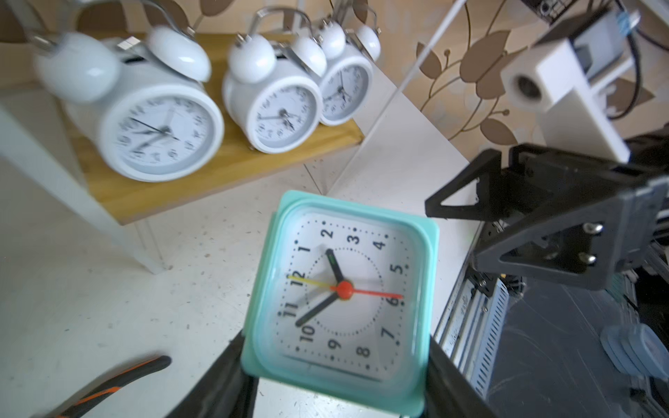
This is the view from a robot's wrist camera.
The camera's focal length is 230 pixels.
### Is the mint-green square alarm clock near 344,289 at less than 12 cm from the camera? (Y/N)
Y

